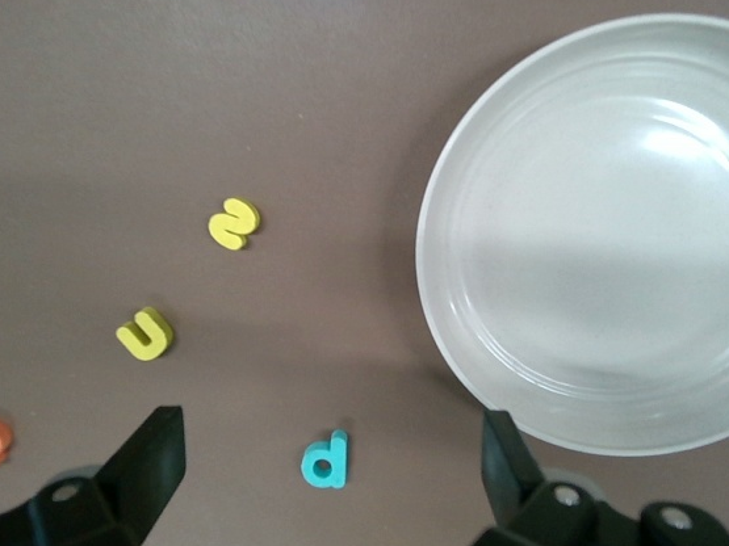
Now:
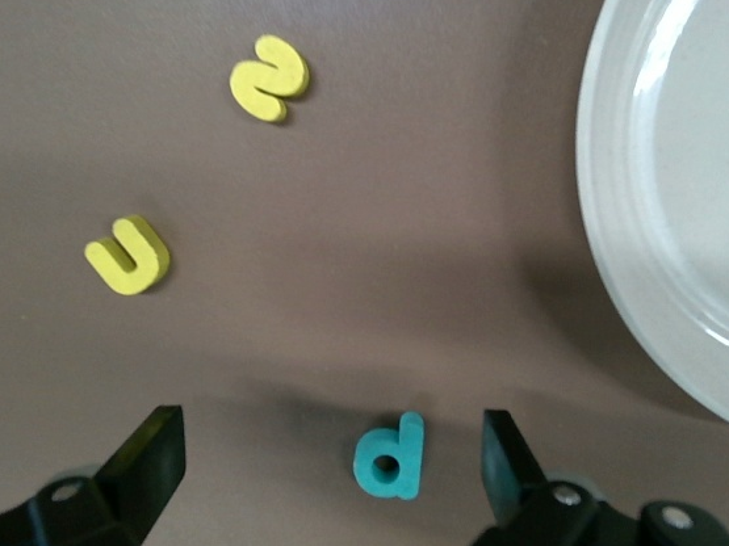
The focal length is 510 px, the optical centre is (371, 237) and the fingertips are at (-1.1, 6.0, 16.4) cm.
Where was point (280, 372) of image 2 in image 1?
[250, 407]
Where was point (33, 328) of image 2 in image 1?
[79, 383]
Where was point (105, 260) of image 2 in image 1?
[130, 338]
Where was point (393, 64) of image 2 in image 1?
[313, 210]
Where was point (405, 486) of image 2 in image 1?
[336, 479]
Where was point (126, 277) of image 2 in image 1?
[144, 349]
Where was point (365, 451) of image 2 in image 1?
[308, 457]
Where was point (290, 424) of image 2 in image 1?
[259, 441]
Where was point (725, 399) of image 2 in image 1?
[524, 417]
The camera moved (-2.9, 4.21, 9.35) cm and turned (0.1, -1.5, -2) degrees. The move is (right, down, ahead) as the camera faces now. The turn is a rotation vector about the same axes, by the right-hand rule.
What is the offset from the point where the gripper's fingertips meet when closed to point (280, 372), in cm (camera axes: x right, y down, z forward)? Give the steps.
In image 1: (250, 407)
Lens distortion: small
Without the rotation = (250, 407) rotated by (-0.1, 1.5, 2) degrees = (258, 403)
Parallax in y = 403 − 372 = 31 px
Pixels from centre = 403 − 237 = 166 px
Depth = (focal length × move down − pixels from centre × move ahead) / parallax = (510 × 4.21 − 166 × 9.35) / 31 = (2147.1 − 1552.1) / 31 = 595 / 31 = 19.2 cm
Right of the camera = (x − centre x) × depth / focal length = (280 − 371) × 19.2 / 510 = -3.4 cm
Down from the camera = (y − centre y) × depth / focal length = (372 − 237) × 19.2 / 510 = 5.1 cm
Offset = (right, down, depth) − fingertips = (-3.4, 5.1, 19.2) − (-1.1, 6.0, 16.4) = (-2.3, -0.9, 2.8) cm
Between the fingers? no
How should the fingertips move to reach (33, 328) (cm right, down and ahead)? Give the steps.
In image 1: (79, 383)
Lens distortion: small
Without the rotation = (79, 383) rotated by (-0.1, 1.5, 2) degrees = (92, 372)
Parallax in x = 92 − 33 = 59 px
Pixels from centre = 92 − 371 = -279 px
Depth = (focal length × move right − pixels from centre × move ahead) / parallax = (510 × (-2.9) − (-279) × 9.35) / 59 = (-1479 − (-2608.65)) / 59 = 1129.65 / 59 = 19.1 cm
Right of the camera ≈ -12.8 cm
Down from the camera ≈ 3.5 cm
Offset = (right, down, depth) − fingertips = (-12.8, 3.5, 19.1) − (-1.1, 6.0, 16.4) = (-11.7, -2.5, 2.7) cm
Between the fingers? no
